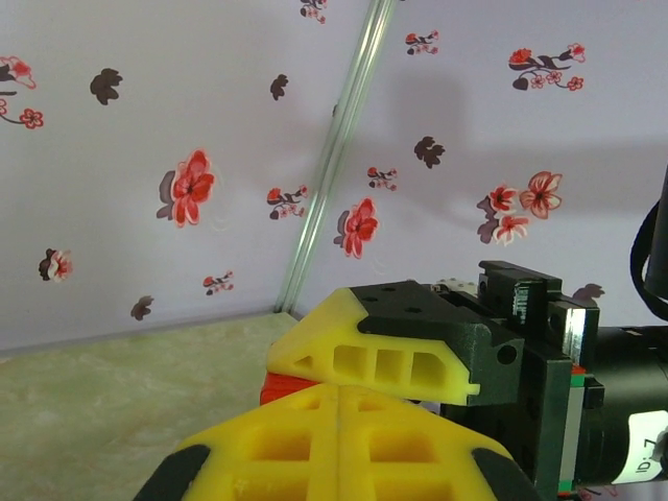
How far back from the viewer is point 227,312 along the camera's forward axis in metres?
0.772

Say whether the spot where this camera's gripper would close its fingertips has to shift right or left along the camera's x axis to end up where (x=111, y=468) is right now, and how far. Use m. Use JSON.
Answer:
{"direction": "left", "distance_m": 0.208}

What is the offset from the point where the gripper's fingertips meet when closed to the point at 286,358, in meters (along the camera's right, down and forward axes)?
(-0.016, 0.004, 0.034)

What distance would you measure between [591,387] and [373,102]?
2.406 feet

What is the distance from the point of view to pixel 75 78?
0.456m

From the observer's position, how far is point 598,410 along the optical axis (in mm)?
126

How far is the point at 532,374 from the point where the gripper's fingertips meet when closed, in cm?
6.3

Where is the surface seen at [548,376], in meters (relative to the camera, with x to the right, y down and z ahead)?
(0.061, 0.036, 0.115)

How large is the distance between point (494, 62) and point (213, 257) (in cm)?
56.2

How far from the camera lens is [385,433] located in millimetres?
70

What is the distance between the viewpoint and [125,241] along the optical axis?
57.2cm

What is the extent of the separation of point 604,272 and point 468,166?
25.6cm

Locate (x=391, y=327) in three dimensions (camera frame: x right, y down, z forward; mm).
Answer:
(17, 23, 120)

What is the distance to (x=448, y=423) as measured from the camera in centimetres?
7.1

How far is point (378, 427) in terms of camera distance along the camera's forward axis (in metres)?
0.070

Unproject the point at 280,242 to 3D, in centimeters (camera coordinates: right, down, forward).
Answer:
(-10.7, -1.5, 81.7)

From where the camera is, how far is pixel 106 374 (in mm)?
496

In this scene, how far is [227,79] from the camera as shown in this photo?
0.597m

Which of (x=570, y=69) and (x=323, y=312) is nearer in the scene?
(x=323, y=312)

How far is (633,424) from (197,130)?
59.5 centimetres

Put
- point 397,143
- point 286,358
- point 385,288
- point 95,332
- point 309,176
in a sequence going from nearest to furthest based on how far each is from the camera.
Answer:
point 286,358 < point 385,288 < point 95,332 < point 397,143 < point 309,176

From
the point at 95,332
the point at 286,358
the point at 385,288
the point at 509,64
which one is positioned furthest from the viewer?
the point at 509,64

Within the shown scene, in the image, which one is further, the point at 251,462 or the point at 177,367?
the point at 177,367

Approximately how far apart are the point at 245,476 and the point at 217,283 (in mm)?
702

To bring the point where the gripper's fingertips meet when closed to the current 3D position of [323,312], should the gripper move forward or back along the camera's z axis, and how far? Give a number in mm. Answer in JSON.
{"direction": "forward", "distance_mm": 47}

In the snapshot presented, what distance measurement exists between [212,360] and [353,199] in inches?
15.59

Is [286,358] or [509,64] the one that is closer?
[286,358]
